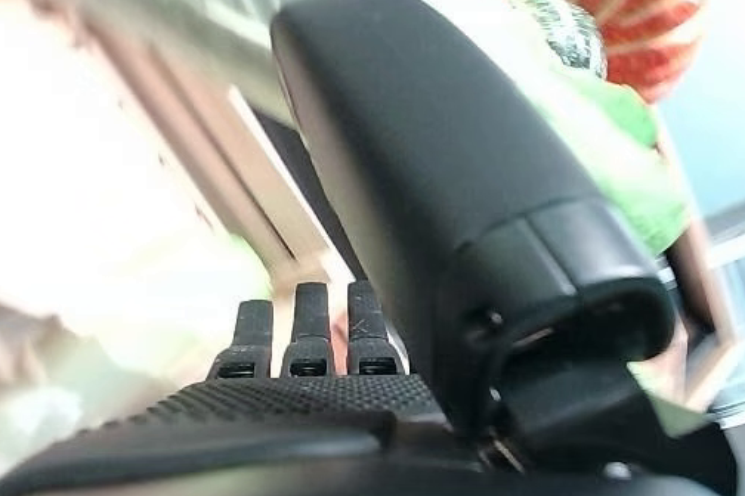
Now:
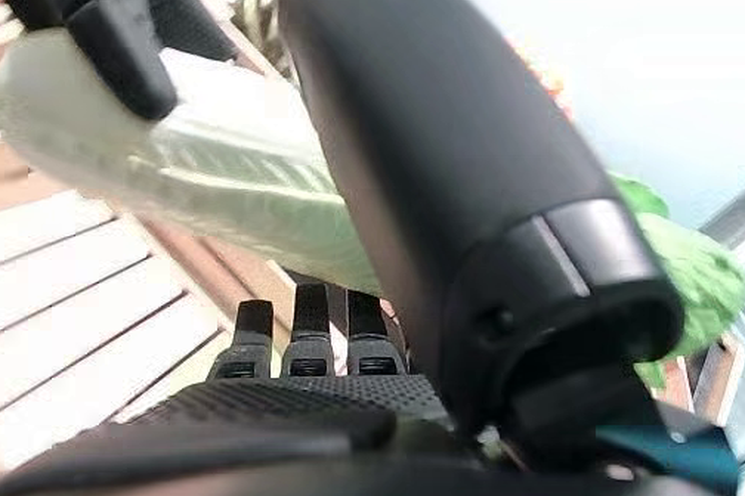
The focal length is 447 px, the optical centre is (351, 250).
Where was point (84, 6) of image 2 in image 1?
out of view
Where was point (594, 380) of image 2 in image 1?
on the gripper
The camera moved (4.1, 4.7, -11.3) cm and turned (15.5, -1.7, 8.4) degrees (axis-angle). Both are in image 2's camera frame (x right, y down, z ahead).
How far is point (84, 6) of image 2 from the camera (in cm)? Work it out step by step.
Same point in image 1: out of view, so can't triangulate
Depth: about 15.8 cm
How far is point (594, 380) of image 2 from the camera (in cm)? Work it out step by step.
Same point in image 1: it moves with the camera, so can't triangulate
Depth: about 6.0 cm
